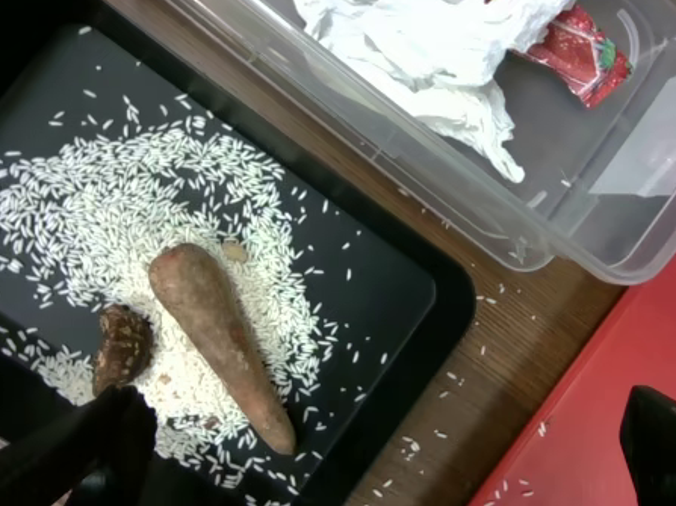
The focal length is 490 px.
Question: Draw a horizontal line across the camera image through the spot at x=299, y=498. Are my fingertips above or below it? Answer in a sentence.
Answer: In the camera image, the fingertips are above the spot at x=299, y=498.

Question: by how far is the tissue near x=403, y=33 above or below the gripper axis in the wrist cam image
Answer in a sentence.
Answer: In the eye-in-hand camera, the up/down gap between the gripper's aim and the tissue near x=403, y=33 is 5.6 cm up.

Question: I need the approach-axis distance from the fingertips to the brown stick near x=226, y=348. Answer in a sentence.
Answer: The fingertips would draw level with the brown stick near x=226, y=348 after a forward move of 12.2 cm.

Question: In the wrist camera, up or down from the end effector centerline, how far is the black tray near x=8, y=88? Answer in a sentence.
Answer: In the tool frame, the up-or-down offset from the tool line to the black tray near x=8, y=88 is 3.2 cm up.

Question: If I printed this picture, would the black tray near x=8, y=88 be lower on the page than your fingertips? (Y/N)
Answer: N.

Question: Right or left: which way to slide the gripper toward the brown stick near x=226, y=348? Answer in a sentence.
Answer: The side of the gripper that the brown stick near x=226, y=348 is on is the left.

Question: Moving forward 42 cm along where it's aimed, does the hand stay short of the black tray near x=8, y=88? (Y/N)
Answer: N

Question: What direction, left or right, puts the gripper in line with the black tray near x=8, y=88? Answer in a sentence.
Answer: The side of the gripper that the black tray near x=8, y=88 is on is the left.

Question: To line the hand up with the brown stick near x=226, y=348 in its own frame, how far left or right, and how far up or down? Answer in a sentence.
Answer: In the tool frame, pointing the fingers straight at the brown stick near x=226, y=348 calls for a shift of 7.9 cm left and 8.2 cm down.

